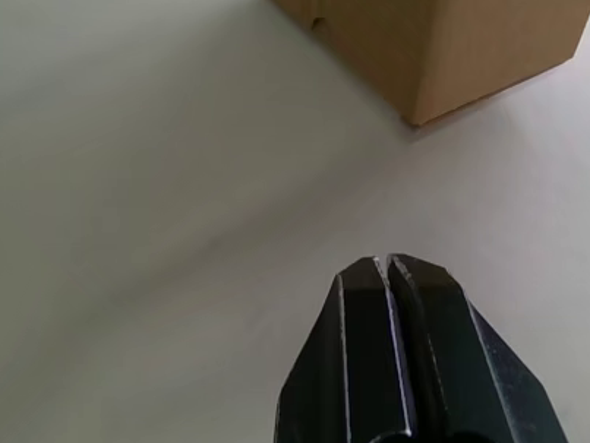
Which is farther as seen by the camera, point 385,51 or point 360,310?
point 385,51

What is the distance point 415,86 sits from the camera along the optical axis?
17.3 centimetres

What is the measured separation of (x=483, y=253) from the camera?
164 millimetres

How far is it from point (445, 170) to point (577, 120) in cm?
5.1

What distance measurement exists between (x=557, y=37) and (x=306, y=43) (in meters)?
0.086

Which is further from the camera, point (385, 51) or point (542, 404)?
point (385, 51)

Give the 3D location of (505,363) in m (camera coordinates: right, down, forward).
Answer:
(0.025, 0.017, 0.066)

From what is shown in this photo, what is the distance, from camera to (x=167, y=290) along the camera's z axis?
0.529 ft

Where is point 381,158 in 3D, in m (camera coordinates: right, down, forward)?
(0.028, -0.020, 0.184)

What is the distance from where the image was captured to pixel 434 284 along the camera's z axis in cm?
7.7

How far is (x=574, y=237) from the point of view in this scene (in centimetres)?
16.4

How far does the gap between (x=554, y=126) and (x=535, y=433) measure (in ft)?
0.497

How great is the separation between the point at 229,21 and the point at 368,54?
6.3cm

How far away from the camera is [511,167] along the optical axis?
179 mm

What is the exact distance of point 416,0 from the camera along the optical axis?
156 mm

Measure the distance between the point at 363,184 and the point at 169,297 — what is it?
6.7cm

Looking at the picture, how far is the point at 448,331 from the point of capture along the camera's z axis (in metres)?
0.069

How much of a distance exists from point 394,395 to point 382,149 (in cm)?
13.2

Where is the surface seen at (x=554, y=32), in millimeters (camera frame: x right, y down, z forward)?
(83, -60, 179)

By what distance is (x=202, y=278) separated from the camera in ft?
0.534
